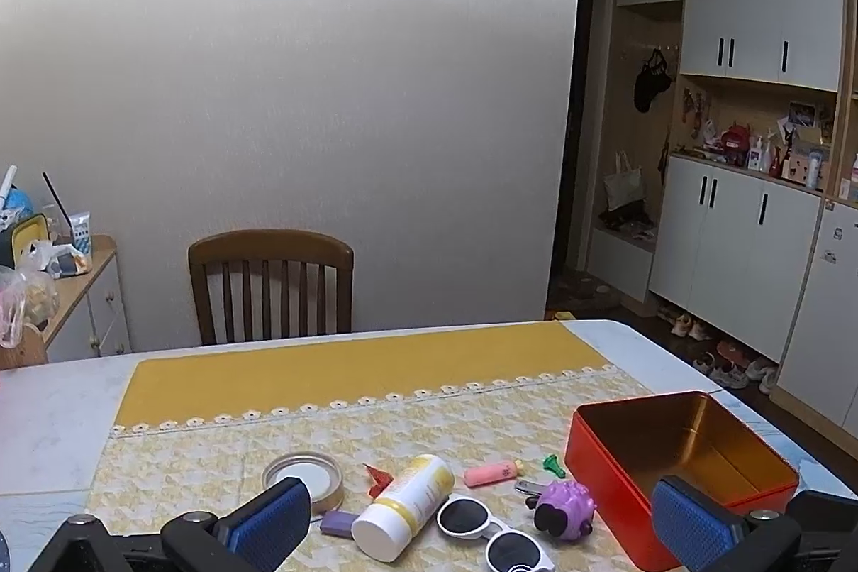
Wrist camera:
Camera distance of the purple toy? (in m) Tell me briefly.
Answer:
Close to 0.435 meters.
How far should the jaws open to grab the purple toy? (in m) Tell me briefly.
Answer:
Maybe 0.054 meters.
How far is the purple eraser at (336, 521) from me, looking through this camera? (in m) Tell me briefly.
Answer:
Roughly 0.432 meters from the viewpoint.
